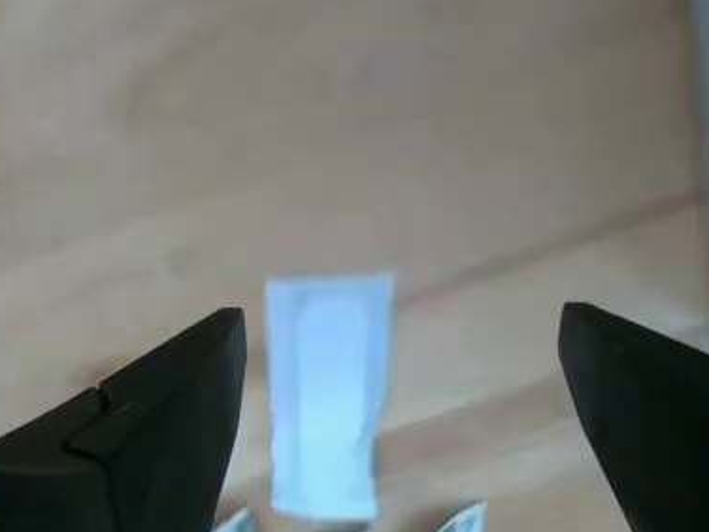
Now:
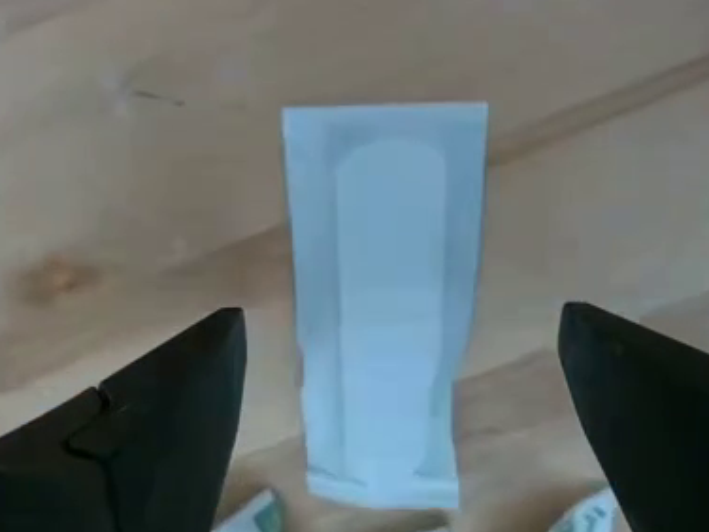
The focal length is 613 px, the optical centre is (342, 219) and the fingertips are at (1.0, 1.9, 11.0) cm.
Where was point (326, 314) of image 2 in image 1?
[290, 397]
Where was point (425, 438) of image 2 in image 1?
[353, 472]
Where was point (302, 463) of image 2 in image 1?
[269, 491]
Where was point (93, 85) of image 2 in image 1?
[144, 264]
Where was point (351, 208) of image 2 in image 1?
[307, 336]
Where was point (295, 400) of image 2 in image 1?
[267, 450]
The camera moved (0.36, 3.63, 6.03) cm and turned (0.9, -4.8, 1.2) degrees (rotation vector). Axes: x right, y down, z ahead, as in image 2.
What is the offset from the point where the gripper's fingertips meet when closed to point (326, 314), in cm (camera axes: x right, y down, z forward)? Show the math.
Match in image 1: (290, 397)
Lens distortion: small
With the camera's turn undone = (290, 397) rotated by (-0.9, 4.8, -1.2) degrees = (345, 407)
Disparity in y = 407 - 314 = 93 px
Pixels from centre = 407 - 219 = 188 px
Depth = (focal length × move down - pixels from centre × move ahead) / disparity = (613 × 3.63 - 188 × 6.03) / 93 = (2225.19 - 1133.64) / 93 = 1091.55 / 93 = 11.7 cm
Right of the camera = (x - centre x) × depth / focal length = (326 - 342) × 11.7 / 613 = -0.3 cm
Down from the camera = (y - centre y) × depth / focal length = (314 - 219) × 11.7 / 613 = 1.8 cm
From the fingertips = (right, down, depth) - fingertips = (-0.3, 1.8, 11.7) - (1.0, 1.9, 11.0) = (-1.3, -0.1, 0.7) cm
Between the fingers? maybe
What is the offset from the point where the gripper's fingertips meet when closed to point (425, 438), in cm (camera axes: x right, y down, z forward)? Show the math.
Match in image 1: (353, 472)
Lens distortion: small
With the camera's turn undone = (353, 472) rotated by (-0.9, 4.8, -1.2) degrees = (410, 484)
Disparity in y = 484 - 438 = 46 px
Pixels from centre = 484 - 219 = 265 px
Depth = (focal length × move down - pixels from centre × move ahead) / disparity = (613 × 3.63 - 265 × 6.03) / 46 = (2225.19 - 1597.95) / 46 = 627.24 / 46 = 13.6 cm
Right of the camera = (x - centre x) × depth / focal length = (425 - 342) × 13.6 / 613 = 1.8 cm
Down from the camera = (y - centre y) × depth / focal length = (438 - 219) × 13.6 / 613 = 4.9 cm
From the fingertips = (right, down, depth) - fingertips = (1.8, 4.9, 13.6) - (1.0, 1.9, 11.0) = (0.8, 3.0, 2.6) cm
Between the fingers? no
